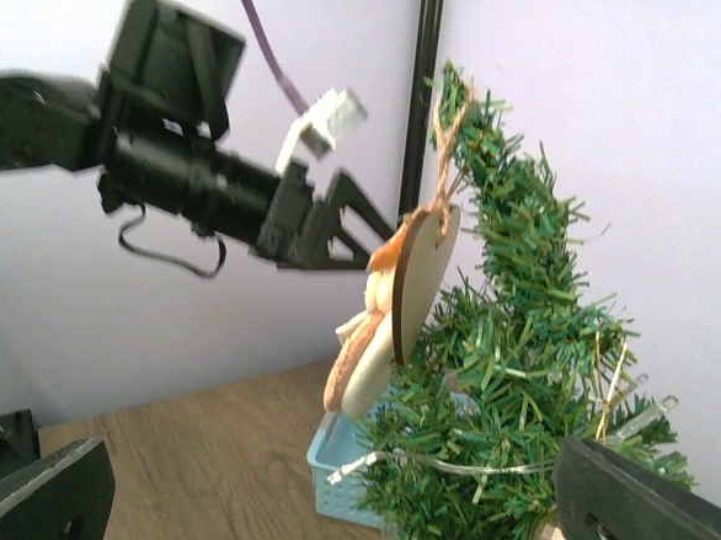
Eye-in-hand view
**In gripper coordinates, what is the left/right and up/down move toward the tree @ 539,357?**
8.4 centimeters right / 3.3 centimeters down

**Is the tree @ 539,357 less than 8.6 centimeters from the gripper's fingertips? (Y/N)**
N

